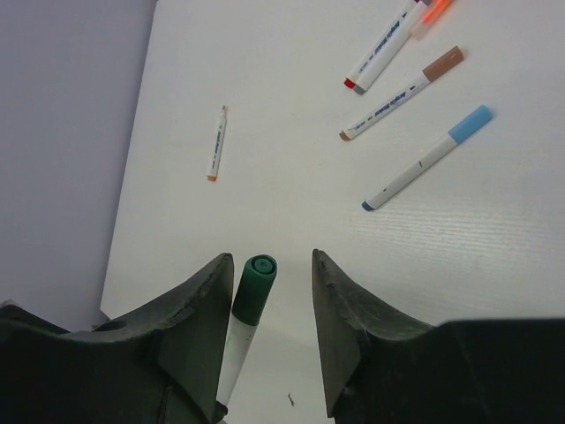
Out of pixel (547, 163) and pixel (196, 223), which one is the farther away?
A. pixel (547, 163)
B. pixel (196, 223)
B. pixel (196, 223)
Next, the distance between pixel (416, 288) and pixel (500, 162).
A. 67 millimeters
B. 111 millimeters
B. 111 millimeters
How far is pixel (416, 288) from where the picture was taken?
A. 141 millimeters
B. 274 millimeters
B. 274 millimeters
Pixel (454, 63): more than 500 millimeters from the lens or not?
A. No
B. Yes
A. No
